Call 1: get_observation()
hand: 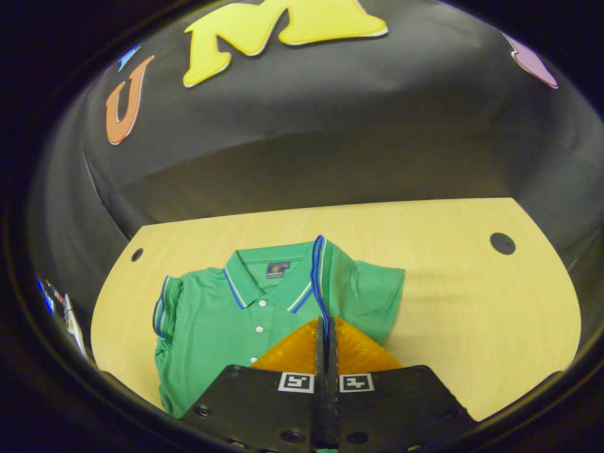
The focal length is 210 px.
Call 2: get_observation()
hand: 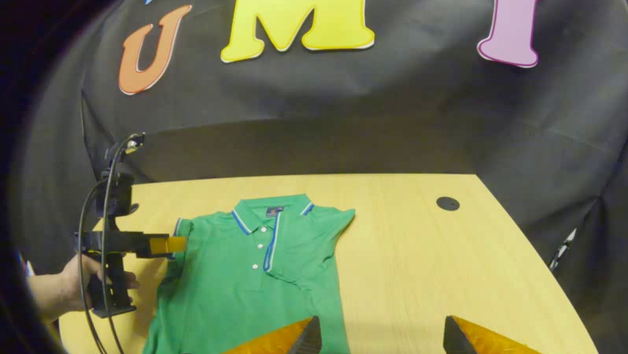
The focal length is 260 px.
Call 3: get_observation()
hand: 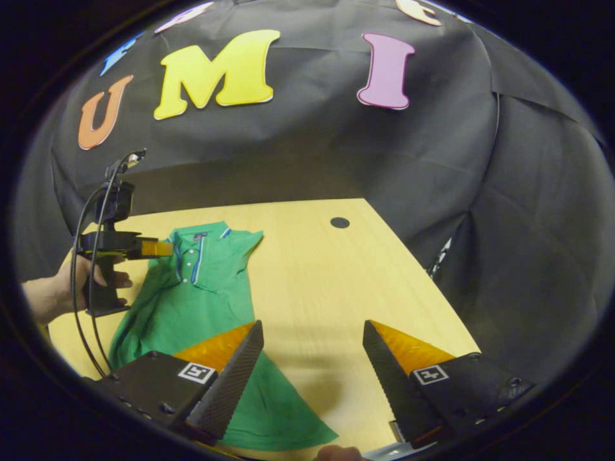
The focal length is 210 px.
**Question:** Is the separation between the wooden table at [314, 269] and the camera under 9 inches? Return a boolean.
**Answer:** False

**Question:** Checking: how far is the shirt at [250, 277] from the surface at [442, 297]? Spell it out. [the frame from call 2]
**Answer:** Twelve inches

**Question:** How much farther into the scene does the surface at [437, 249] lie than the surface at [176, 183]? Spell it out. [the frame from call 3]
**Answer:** Eight inches

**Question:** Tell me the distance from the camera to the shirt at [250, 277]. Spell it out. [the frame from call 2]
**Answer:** Fourteen inches

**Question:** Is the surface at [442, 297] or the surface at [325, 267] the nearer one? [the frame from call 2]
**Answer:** The surface at [442, 297]

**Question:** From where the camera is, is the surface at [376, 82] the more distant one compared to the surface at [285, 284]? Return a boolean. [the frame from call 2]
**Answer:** True

